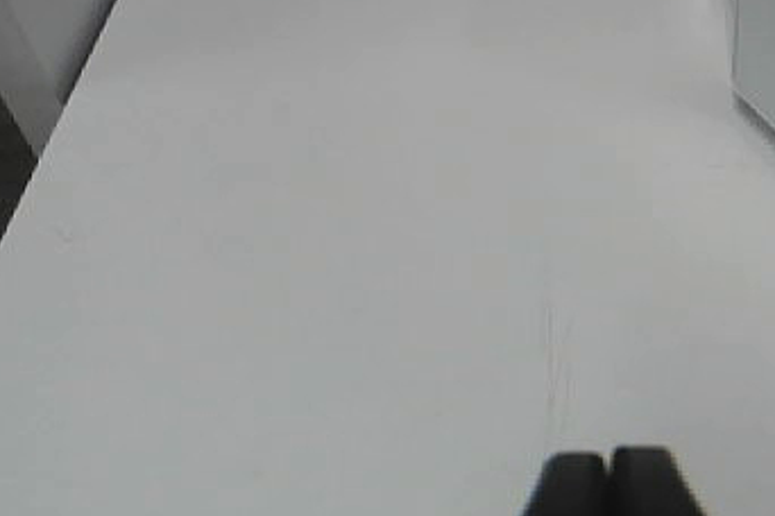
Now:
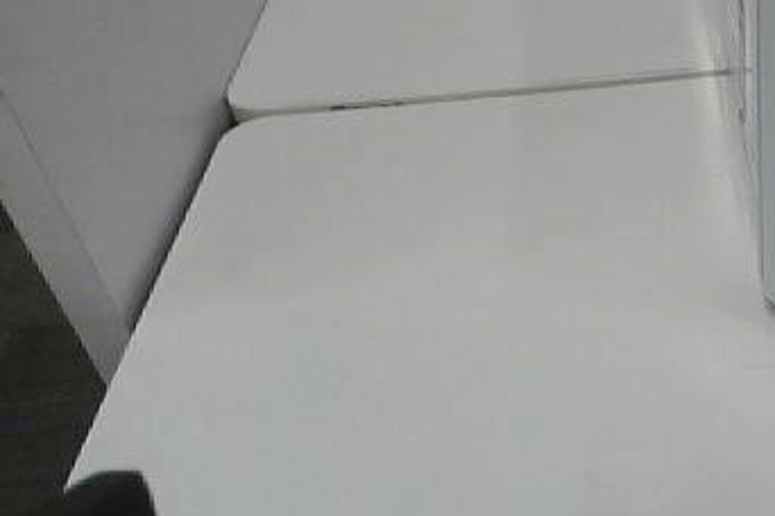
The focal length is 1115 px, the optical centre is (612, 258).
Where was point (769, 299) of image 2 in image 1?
[739, 98]
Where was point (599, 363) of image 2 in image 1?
[558, 157]
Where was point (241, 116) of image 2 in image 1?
out of view
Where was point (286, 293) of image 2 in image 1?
[229, 73]
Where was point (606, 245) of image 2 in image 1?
[571, 39]
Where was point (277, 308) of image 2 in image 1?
[220, 88]
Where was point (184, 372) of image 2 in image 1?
[120, 148]
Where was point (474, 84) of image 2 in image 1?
out of view
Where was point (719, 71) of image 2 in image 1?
out of view
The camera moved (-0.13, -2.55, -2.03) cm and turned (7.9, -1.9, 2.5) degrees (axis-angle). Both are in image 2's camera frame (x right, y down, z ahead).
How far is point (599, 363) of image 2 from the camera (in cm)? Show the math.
In image 1: (558, 157)
Lens distortion: small
Without the rotation = (558, 157) rotated by (-7.9, 1.9, -2.5) degrees = (594, 313)
Parallax in y = 313 − 363 = -50 px
Pixels from centre = 313 − 258 = 55 px
Depth = (focal length × move down − pixels from centre × move ahead) / parallax = (1115 × (-2.55) − 55 × (-2.03)) / (-50) = (-2843.25 − (-111.65)) / (-50) = -2731.6 / (-50) = 54.6 cm
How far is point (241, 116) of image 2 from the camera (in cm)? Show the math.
In image 1: out of view, so can't triangulate
Estimated depth ≈ 77.3 cm
